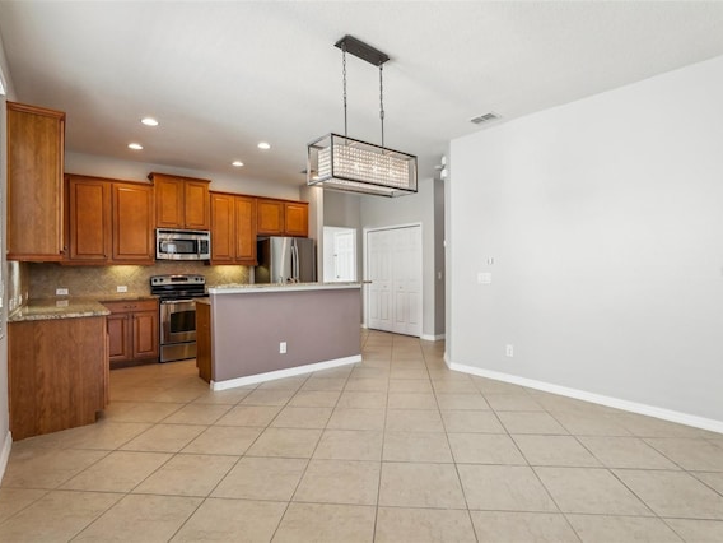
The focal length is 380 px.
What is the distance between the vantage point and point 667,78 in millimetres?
3029

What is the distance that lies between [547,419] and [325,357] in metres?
2.50

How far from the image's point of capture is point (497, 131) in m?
4.12

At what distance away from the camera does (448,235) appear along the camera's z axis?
184 inches

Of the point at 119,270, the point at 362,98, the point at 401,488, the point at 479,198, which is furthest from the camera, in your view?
the point at 119,270

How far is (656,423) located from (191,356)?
16.9 ft

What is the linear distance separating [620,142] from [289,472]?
12.0 feet

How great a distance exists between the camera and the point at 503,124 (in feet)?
13.3

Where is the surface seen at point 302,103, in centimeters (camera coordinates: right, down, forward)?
(-55, -156, 354)

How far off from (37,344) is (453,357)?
13.0 feet

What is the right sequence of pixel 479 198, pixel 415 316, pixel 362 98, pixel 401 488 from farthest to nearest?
1. pixel 415 316
2. pixel 479 198
3. pixel 362 98
4. pixel 401 488

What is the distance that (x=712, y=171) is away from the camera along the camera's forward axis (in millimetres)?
2862

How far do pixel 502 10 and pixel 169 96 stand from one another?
2764mm

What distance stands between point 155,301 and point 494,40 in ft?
15.5

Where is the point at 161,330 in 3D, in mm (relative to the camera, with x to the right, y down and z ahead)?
(-2629, 776, 4954)

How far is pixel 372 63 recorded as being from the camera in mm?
2782

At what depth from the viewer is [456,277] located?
4547mm

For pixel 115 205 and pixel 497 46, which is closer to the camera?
pixel 497 46

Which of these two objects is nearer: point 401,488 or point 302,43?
point 401,488

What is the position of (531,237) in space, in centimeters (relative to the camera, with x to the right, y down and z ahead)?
(174, -35, 390)

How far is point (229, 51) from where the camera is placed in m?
2.68

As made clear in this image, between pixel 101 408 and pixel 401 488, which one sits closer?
pixel 401 488

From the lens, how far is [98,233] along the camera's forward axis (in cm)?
476
